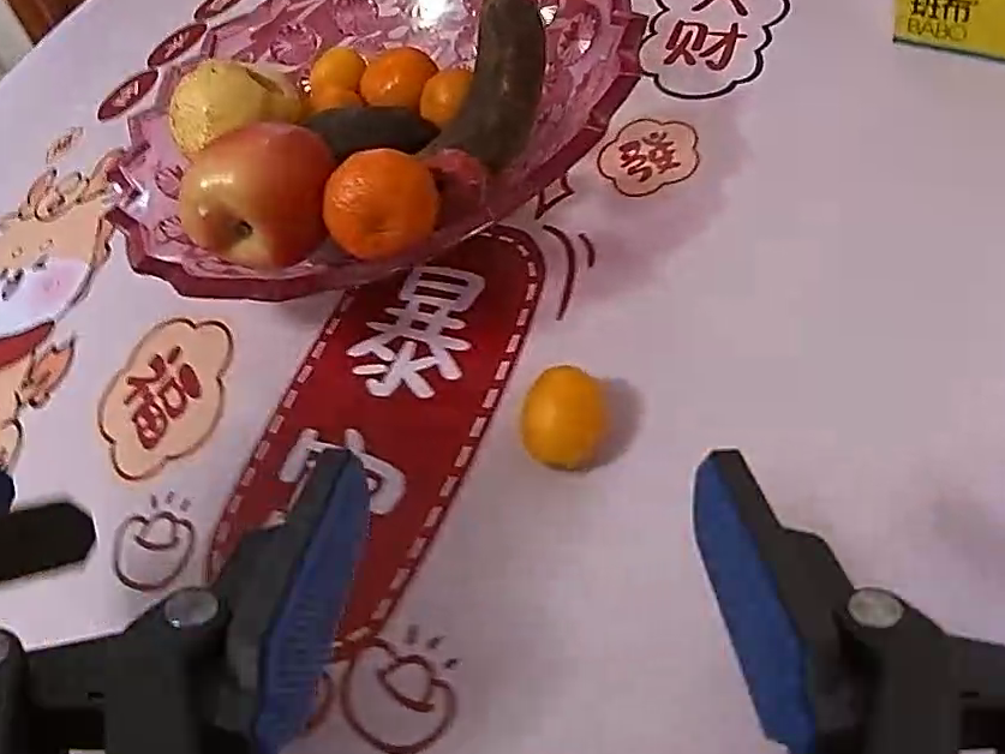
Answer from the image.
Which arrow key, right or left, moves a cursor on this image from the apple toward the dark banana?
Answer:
right
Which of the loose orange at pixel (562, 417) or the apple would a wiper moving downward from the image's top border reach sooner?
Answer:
the apple
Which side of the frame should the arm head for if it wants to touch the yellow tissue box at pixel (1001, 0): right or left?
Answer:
right
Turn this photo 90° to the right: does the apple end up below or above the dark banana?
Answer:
above
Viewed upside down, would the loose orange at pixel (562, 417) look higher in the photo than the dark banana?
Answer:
yes
